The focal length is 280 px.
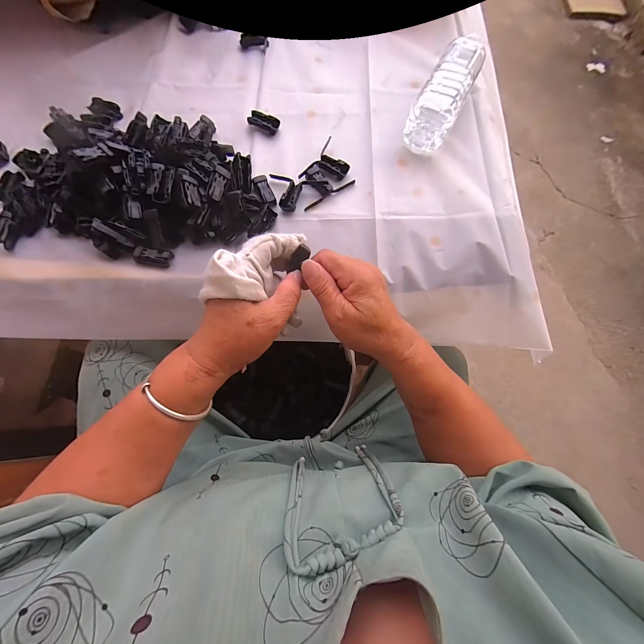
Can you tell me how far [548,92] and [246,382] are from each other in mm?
1814

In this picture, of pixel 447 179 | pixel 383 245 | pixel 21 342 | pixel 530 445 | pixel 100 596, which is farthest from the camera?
pixel 530 445

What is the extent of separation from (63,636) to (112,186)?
0.392 m

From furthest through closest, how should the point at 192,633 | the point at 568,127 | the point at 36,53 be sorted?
the point at 568,127, the point at 36,53, the point at 192,633

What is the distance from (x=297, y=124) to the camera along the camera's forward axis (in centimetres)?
43.1

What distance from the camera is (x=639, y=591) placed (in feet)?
0.478

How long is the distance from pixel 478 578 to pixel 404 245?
31.9 cm

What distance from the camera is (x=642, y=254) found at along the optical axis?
100.8cm

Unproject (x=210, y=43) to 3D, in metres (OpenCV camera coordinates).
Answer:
(-0.191, -0.479, 0.482)

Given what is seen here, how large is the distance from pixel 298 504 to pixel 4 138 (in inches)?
24.88

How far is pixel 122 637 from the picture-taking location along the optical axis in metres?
0.137

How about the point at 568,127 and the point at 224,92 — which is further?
the point at 568,127

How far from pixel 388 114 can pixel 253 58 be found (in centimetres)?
25.4

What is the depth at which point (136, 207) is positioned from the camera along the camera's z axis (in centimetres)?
33.9

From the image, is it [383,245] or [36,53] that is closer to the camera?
[383,245]

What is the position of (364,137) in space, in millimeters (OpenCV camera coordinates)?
(64, -275, 418)

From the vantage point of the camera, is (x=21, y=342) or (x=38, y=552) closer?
(x=38, y=552)

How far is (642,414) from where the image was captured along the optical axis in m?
0.830

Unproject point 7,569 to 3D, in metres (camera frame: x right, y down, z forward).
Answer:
(-0.185, 0.145, 0.165)

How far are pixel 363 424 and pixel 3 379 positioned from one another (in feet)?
2.407

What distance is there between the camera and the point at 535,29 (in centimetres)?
134.7

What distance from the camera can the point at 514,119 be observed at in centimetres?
125.1

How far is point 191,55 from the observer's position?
1.542 feet
